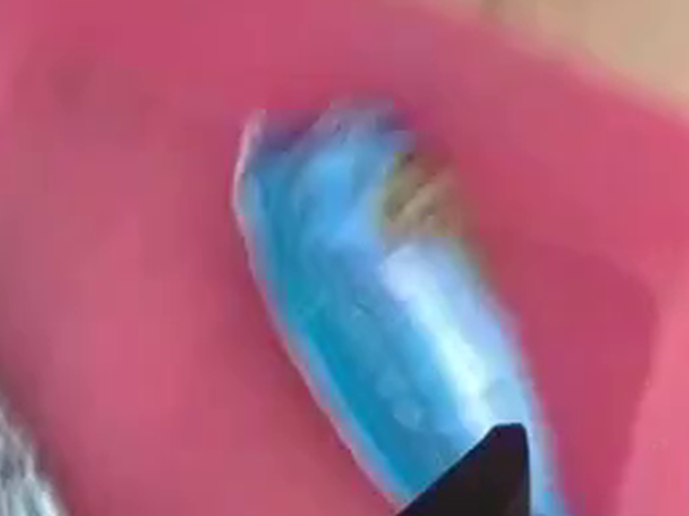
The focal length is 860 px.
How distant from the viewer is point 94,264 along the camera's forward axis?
16.3 centimetres

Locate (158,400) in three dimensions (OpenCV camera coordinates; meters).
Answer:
(-0.032, 0.026, 0.164)

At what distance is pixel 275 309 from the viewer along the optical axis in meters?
0.166

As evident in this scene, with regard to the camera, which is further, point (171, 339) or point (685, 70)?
point (685, 70)

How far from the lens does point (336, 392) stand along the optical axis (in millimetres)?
162

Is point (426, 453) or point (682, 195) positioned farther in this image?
point (682, 195)

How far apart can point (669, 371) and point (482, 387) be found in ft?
0.180

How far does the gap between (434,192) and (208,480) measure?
6.8cm

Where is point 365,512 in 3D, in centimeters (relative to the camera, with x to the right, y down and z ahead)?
(0.4, 5.0, 17.0)

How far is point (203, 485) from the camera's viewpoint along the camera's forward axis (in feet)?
0.539

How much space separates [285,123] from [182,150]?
0.019 metres

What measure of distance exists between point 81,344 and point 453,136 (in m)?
0.080

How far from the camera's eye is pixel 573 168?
0.178 meters

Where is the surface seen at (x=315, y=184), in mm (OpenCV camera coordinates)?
(-5, -13, 160)

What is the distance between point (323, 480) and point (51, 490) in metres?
0.046

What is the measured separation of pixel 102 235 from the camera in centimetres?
16.4

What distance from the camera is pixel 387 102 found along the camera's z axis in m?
0.175

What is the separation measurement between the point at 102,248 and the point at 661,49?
12.7 centimetres

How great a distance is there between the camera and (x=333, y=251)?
15.9 cm

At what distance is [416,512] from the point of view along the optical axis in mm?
80

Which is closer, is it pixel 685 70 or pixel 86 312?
pixel 86 312
